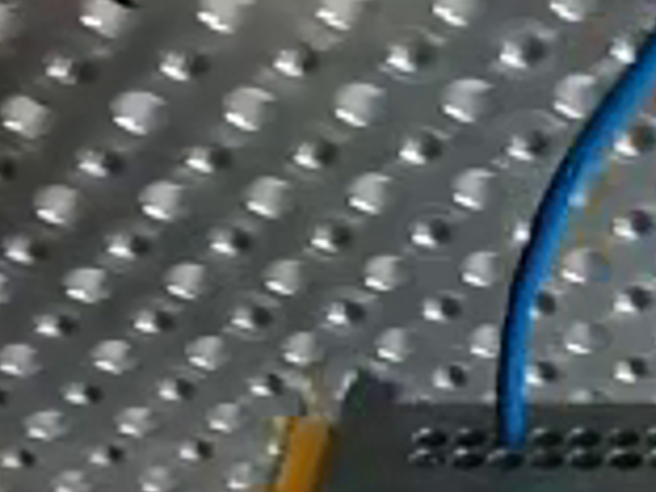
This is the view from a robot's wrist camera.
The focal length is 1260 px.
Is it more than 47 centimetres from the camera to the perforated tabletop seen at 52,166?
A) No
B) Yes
A)
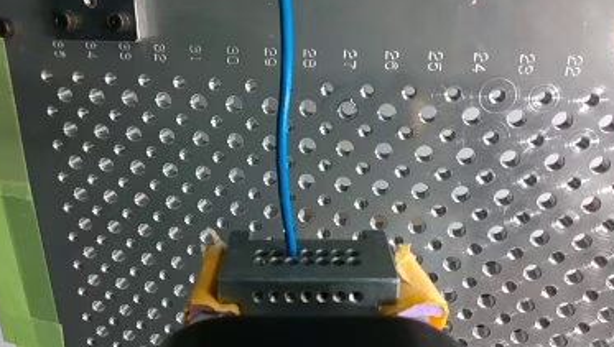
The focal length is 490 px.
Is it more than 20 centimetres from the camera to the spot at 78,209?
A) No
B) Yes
B)
